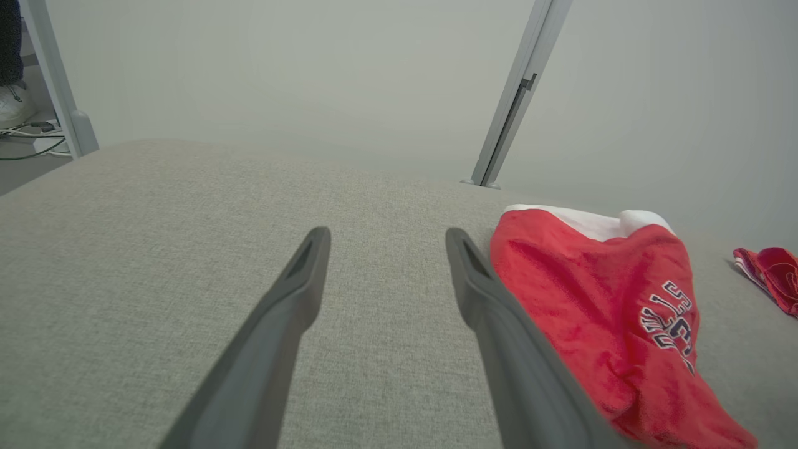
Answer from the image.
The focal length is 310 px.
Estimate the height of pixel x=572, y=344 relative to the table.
Approximately 34 mm.

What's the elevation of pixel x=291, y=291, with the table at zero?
Approximately 130 mm.

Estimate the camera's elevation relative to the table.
Approximately 194 mm.

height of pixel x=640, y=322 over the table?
Approximately 53 mm.

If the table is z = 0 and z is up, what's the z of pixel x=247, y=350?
Approximately 130 mm.

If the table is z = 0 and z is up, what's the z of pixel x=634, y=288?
Approximately 60 mm.

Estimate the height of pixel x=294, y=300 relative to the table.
Approximately 129 mm.

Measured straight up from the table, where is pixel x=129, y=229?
Approximately 0 mm.

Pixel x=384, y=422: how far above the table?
Approximately 0 mm.

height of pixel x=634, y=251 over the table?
Approximately 77 mm.

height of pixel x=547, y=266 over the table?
Approximately 47 mm.

